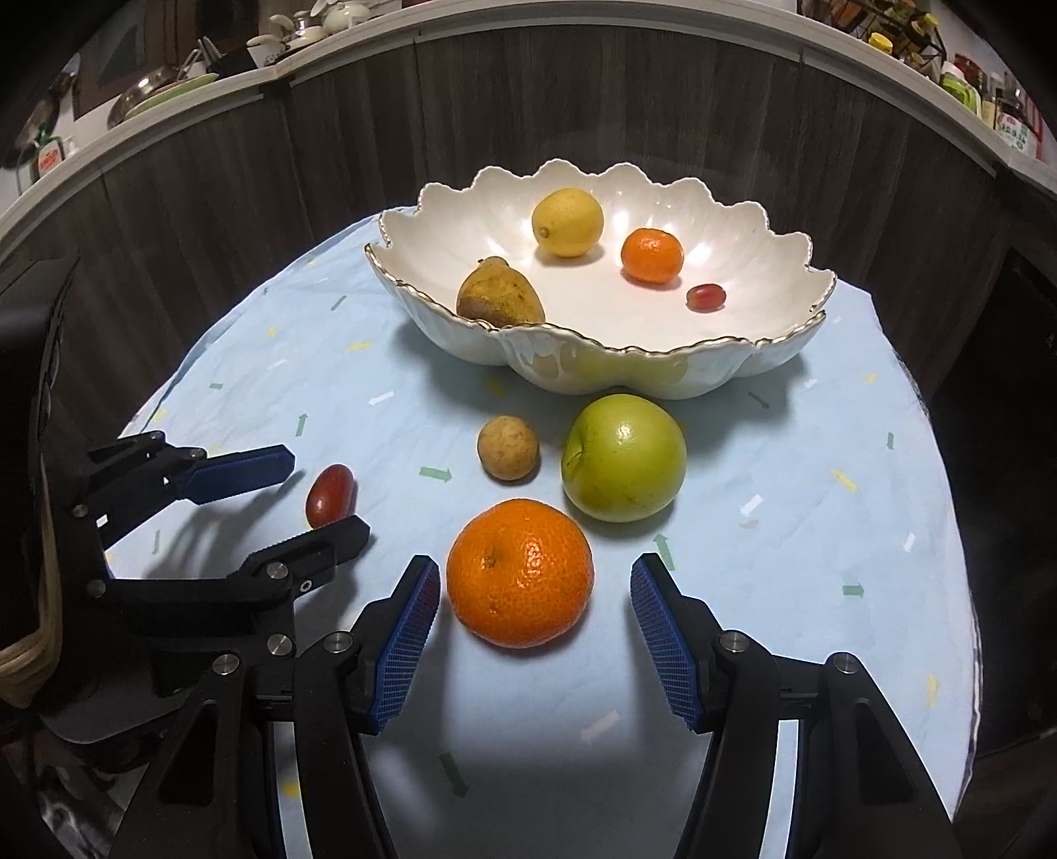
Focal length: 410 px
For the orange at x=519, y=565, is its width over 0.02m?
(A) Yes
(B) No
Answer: A
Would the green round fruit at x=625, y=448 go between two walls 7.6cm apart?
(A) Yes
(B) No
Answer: A
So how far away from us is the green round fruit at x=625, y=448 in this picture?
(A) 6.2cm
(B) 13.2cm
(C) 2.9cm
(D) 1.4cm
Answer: B
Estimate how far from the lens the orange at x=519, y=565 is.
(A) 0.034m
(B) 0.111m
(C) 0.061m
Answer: B
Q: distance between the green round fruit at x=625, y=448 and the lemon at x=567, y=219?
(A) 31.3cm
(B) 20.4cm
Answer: B
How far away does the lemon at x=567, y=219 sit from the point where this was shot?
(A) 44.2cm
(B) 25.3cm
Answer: B
